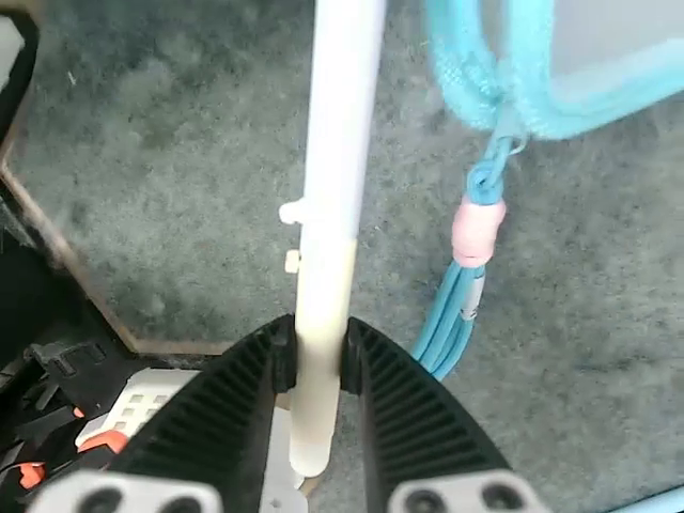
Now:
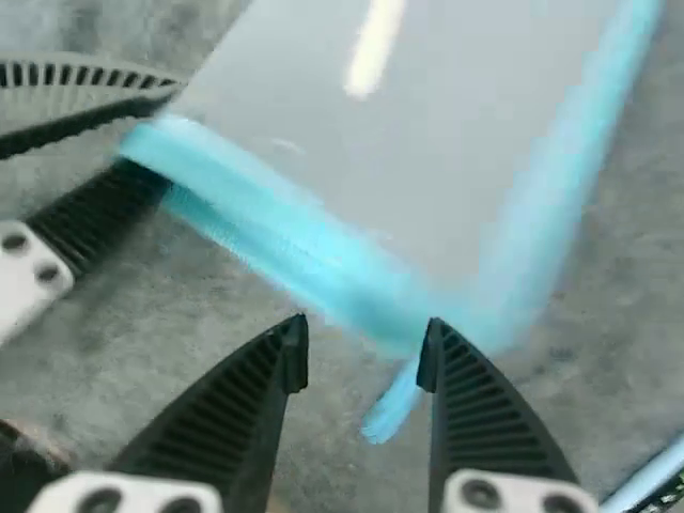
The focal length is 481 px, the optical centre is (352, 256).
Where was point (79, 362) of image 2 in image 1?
[132, 151]
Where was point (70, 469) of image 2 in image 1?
[70, 272]
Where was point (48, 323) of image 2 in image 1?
[114, 87]
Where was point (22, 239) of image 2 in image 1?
out of view
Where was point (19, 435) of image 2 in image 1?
[24, 210]
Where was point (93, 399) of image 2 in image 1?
[132, 202]
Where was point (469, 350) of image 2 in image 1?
on the gripper
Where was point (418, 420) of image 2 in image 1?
[473, 366]
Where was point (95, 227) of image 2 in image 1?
moved
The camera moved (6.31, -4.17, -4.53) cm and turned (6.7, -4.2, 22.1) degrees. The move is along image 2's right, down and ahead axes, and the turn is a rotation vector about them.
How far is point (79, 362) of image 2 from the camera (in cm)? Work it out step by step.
Same point in image 1: (132, 151)
Lens distortion: small
Without the rotation = (132, 151) rotated by (-6.7, 4.2, -22.1) degrees = (163, 289)
Disparity in x = 163 − 79 = 84 px
Pixels from centre = 163 − 352 = -189 px
Depth = (focal length × move right − pixels from centre × move ahead) / disparity = (481 × 6.31 − (-189) × (-4.53)) / 84 = (3035.11 − 856.17) / 84 = 2178.94 / 84 = 25.9 cm
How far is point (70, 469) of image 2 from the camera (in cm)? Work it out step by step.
Same point in image 1: (70, 272)
Lens distortion: small
Without the rotation = (70, 272) rotated by (-6.7, 4.2, -22.1) degrees = (145, 423)
Disparity in x = 145 − 70 = 75 px
Pixels from centre = 145 − 352 = -207 px
Depth = (focal length × move right − pixels from centre × move ahead) / disparity = (481 × 6.31 − (-207) × (-4.53)) / 75 = (3035.11 − 937.71) / 75 = 2097.4 / 75 = 28.0 cm
